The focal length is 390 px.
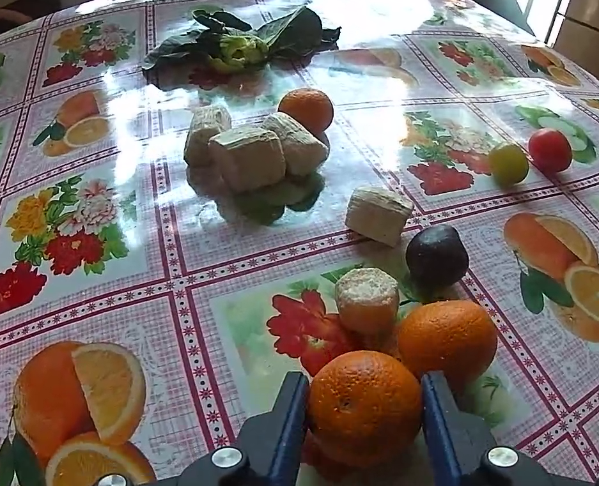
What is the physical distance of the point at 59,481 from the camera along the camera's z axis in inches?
4.13

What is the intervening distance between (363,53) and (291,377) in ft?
1.057

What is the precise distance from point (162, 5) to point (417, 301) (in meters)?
0.411

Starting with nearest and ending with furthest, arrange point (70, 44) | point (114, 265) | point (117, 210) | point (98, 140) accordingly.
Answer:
point (114, 265) → point (117, 210) → point (98, 140) → point (70, 44)

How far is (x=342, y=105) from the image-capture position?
0.279 m

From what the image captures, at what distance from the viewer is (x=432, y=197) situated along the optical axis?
0.211 metres

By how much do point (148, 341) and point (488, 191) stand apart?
20.2cm

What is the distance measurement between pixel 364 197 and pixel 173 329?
0.100m

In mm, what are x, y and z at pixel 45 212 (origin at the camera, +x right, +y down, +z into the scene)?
(-154, -22, 201)

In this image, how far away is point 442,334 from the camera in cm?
12.2

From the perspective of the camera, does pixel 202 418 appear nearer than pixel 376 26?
Yes

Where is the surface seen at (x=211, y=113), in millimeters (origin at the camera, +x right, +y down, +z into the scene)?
(-52, -74, 215)

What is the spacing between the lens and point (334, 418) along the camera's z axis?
101mm

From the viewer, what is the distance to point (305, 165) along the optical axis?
0.686 feet

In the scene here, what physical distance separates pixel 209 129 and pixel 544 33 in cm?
151.9

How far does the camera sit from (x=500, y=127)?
0.277m

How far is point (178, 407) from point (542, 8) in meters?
1.660

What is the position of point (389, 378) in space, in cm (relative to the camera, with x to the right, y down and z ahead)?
(2.5, 3.8, 10.5)

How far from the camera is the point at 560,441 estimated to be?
11.3cm

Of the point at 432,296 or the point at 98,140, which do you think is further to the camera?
the point at 98,140

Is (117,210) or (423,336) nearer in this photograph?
(423,336)

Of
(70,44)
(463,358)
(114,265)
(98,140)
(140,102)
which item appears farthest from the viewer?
(70,44)

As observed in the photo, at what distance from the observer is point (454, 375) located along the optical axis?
0.394 ft
